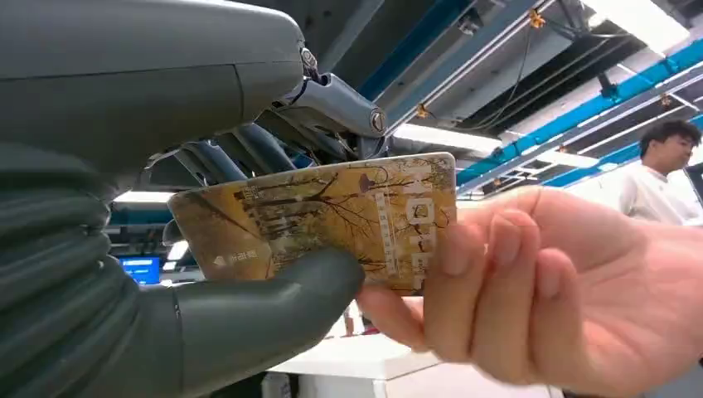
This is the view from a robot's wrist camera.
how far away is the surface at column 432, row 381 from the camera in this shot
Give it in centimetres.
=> 26.6
